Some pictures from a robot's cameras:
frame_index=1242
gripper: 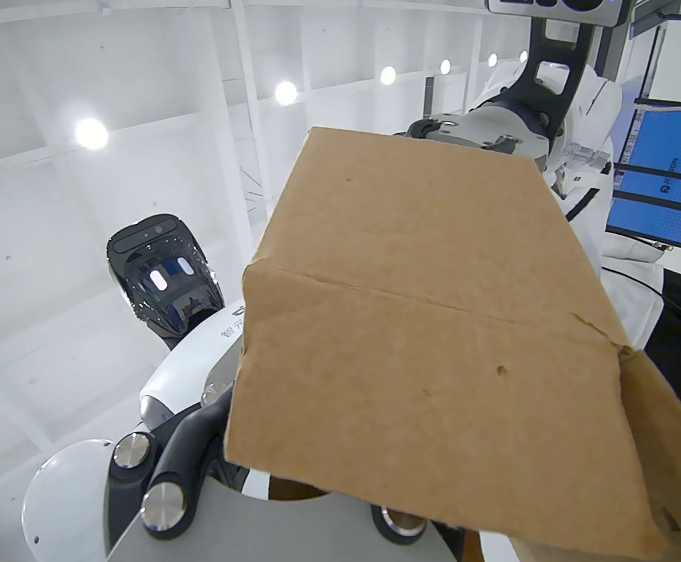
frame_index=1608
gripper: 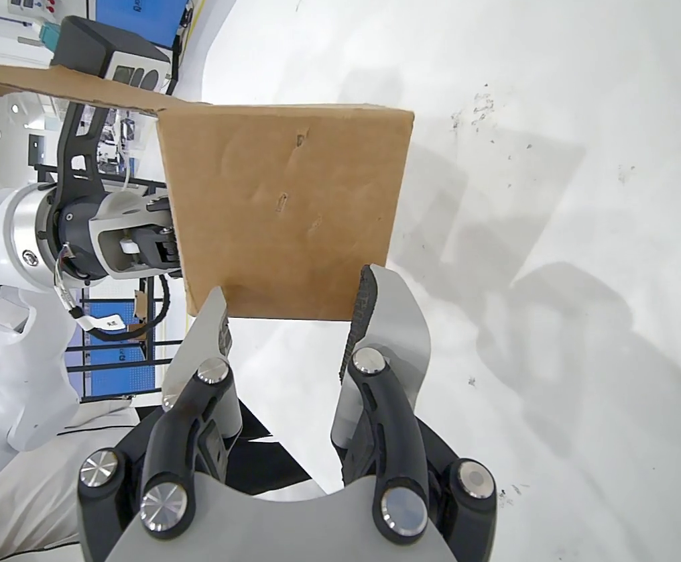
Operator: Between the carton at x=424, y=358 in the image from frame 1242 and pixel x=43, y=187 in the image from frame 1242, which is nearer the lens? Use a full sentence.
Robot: In the comparison between pixel x=43, y=187 in the image from frame 1242 and the carton at x=424, y=358 in the image from frame 1242, the closer to the camera is the carton at x=424, y=358 in the image from frame 1242.
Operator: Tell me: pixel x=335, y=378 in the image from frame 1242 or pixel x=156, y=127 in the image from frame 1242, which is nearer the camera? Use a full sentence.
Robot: Checking pixel x=335, y=378 in the image from frame 1242 against pixel x=156, y=127 in the image from frame 1242, the one with less depth is pixel x=335, y=378 in the image from frame 1242.
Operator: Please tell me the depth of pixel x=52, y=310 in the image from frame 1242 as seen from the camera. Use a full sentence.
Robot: Measured from the camera, pixel x=52, y=310 in the image from frame 1242 is 9.3 ft away.
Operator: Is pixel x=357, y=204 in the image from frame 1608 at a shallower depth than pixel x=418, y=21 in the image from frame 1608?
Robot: yes
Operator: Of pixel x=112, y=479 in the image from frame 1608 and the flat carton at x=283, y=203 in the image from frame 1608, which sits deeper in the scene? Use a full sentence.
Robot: Ranking pixel x=112, y=479 in the image from frame 1608 and the flat carton at x=283, y=203 in the image from frame 1608 by depth, the farther comes out as the flat carton at x=283, y=203 in the image from frame 1608.
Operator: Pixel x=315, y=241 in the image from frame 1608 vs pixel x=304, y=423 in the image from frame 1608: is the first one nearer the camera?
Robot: yes
